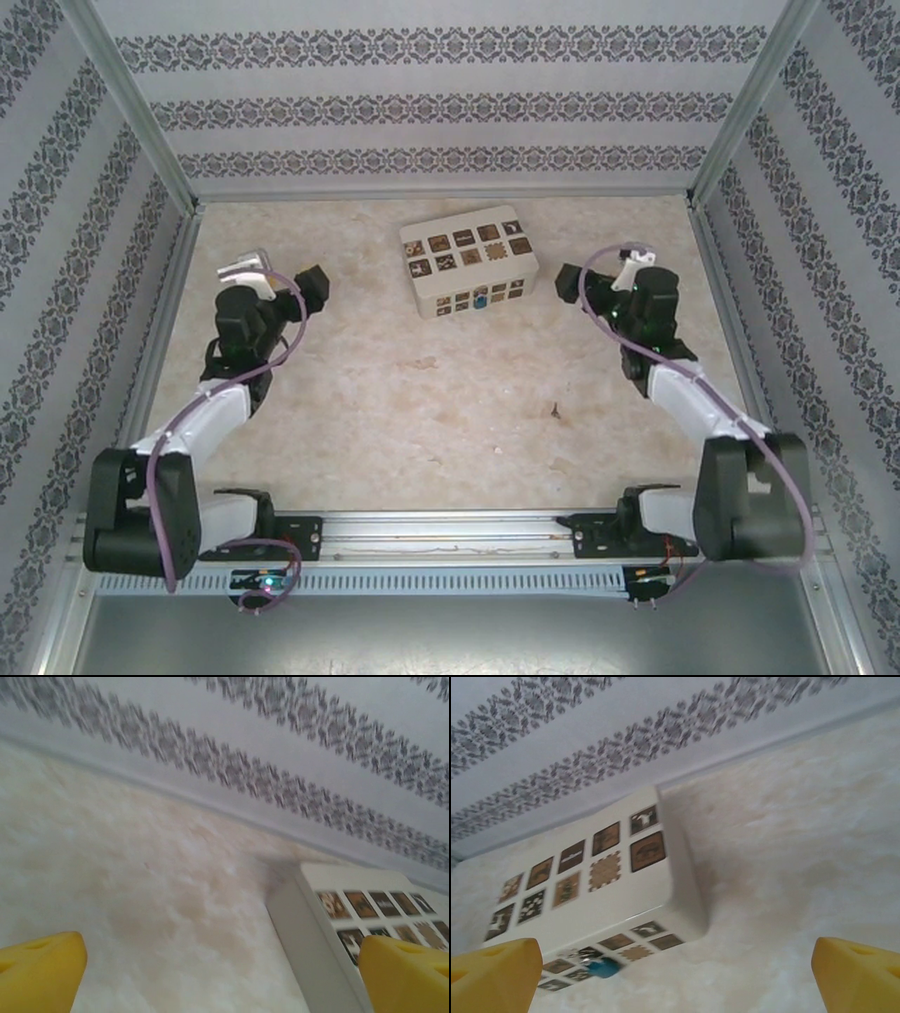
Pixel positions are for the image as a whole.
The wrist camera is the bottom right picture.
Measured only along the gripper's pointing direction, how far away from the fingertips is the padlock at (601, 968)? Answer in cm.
13.3 cm

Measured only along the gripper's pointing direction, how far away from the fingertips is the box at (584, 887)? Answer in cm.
17.0 cm

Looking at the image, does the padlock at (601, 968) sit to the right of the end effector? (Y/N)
N

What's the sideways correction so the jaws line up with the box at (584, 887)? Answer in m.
0.094 m left

